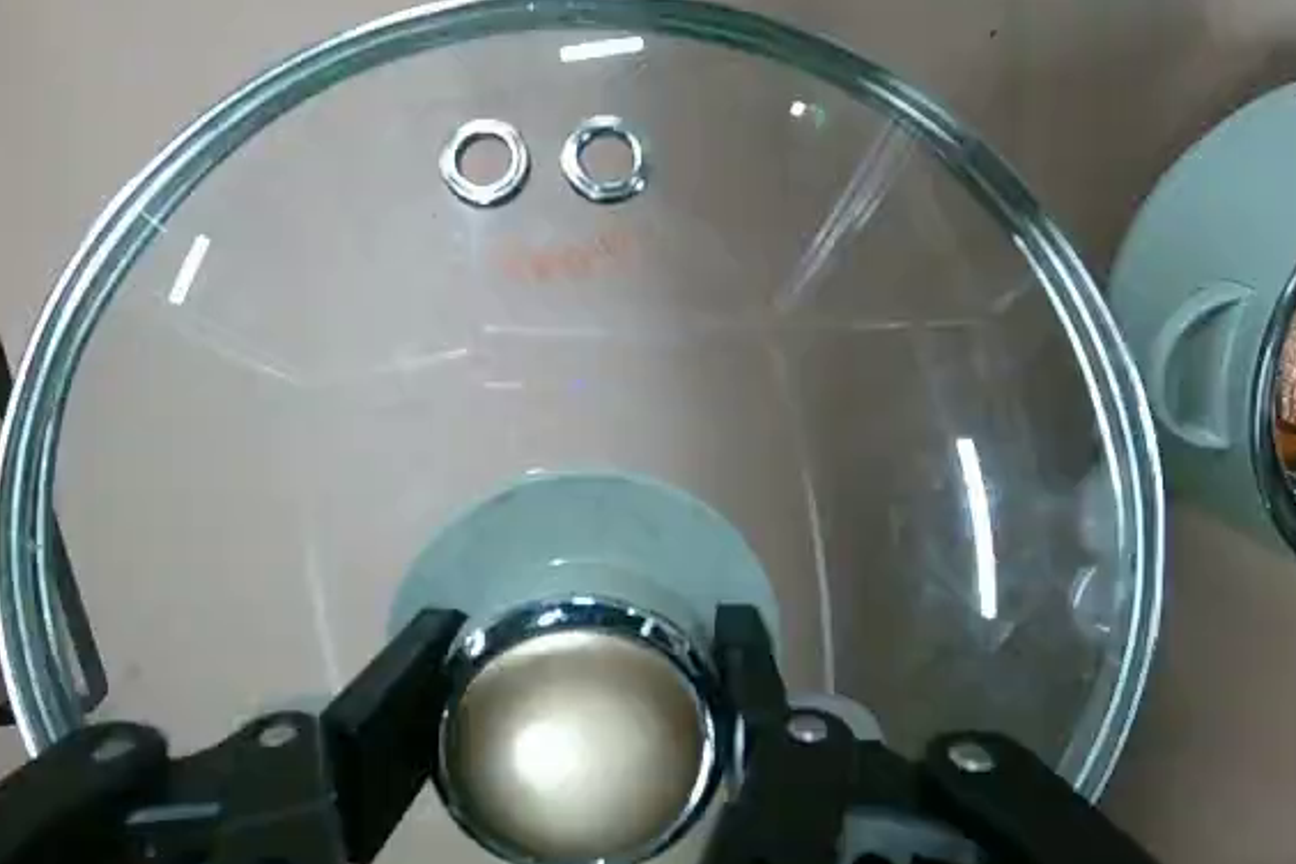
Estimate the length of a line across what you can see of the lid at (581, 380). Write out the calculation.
Physical span ≈ 22.1 cm
Endpoints: (26, 356), (1144, 405)
Span in pixels = sqrt((1144 - 26)^2 + (405 - 356)^2) = 1119 px
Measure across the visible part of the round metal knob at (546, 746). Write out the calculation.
Physical span ≈ 3.9 cm
Endpoints: (442, 746), (713, 746)
Span in pixels = 713 - 442 = 271 px
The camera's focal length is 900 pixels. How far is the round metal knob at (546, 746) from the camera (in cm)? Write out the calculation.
Depth = focal length * physical span / span in pixels = 900 * 3.9 / 271 = 13.0 cm
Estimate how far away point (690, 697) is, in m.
0.128
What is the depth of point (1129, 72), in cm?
46.0
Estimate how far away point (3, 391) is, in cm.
47.3
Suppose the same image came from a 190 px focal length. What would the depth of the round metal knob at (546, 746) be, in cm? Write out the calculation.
Depth = focal length * physical span / span in pixels = 190 * 3.9 / 271 = 2.7 cm
